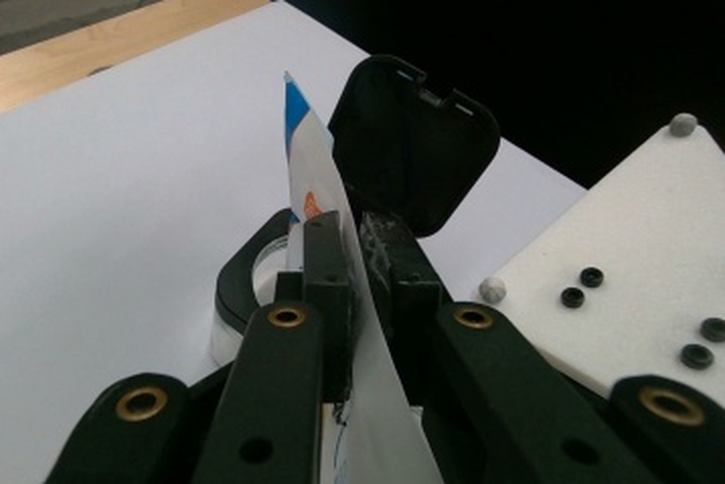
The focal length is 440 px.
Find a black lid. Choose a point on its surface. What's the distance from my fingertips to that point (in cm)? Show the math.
Where the fingertips would meet: pixel (347, 251), depth ≈ 11.2 cm
Black lid: pixel (416, 140), depth ≈ 20.1 cm
Forward = object depth − fingertip depth = 20.1 − 11.2 = 8.9 cm
Right of the fingertips ≈ 3.9 cm
Down from the fingertips ≈ -4.9 cm
Straight-line distance = √(forward² + right² + down²) = √(8.9² + 3.9² + (-4.9)²) = 10.9 cm
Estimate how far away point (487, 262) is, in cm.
35.2
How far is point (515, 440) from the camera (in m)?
0.05
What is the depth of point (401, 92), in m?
0.19
